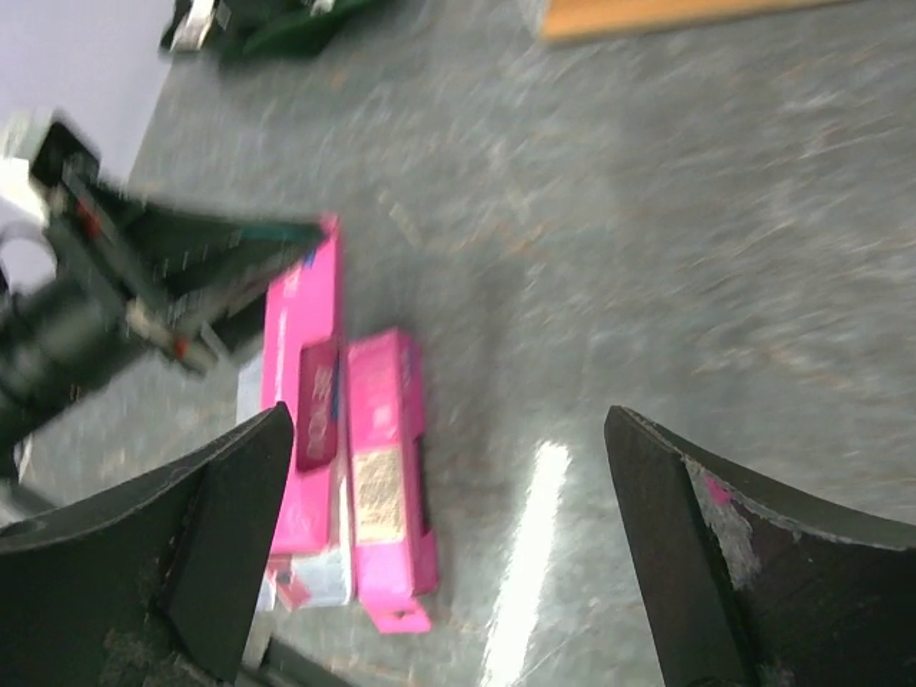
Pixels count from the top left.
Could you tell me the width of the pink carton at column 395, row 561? Somewhere near 42 millimetres.
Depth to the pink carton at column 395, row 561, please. That's 319 millimetres.
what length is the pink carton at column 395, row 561 Probably 180 millimetres.
